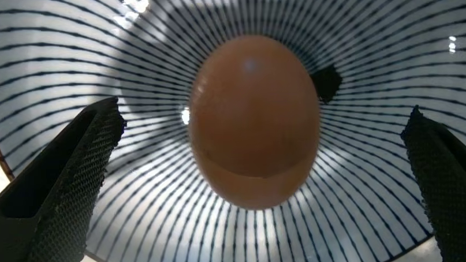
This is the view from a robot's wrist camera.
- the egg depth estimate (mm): 108
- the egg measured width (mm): 40
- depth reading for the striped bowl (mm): 124
